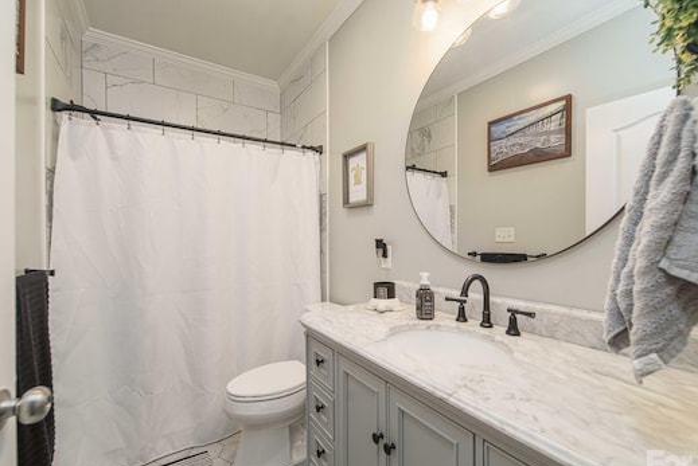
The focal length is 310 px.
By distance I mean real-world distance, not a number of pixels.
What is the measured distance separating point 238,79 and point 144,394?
7.69 feet

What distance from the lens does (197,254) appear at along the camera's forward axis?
1.79 m

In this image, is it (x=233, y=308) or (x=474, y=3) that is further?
(x=233, y=308)

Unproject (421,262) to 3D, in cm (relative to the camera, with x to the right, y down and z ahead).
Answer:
(33, 14, 139)

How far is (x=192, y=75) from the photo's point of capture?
2.45 meters

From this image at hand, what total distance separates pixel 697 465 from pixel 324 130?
2.10 meters

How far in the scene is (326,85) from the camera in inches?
82.2

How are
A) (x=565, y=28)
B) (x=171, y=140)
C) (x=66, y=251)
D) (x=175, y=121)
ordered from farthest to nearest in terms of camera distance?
1. (x=175, y=121)
2. (x=171, y=140)
3. (x=66, y=251)
4. (x=565, y=28)

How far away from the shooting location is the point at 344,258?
1.94 metres

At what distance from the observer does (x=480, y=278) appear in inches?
41.2

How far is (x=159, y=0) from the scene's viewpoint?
1.85 metres

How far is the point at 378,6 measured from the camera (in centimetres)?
164

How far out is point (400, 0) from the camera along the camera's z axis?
1509 mm

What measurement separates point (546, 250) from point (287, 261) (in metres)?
1.50

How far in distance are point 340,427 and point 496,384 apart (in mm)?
598

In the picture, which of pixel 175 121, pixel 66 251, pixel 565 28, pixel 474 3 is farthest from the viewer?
pixel 175 121

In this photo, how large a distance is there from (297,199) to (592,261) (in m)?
1.62

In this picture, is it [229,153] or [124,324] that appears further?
[229,153]

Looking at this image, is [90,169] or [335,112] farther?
[335,112]

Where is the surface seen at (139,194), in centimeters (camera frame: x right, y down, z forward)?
(-111, -20, 166)

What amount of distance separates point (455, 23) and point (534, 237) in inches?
35.8

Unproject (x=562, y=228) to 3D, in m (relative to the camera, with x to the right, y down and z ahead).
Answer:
(0.66, -0.01, 0.93)

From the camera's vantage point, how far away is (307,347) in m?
1.24
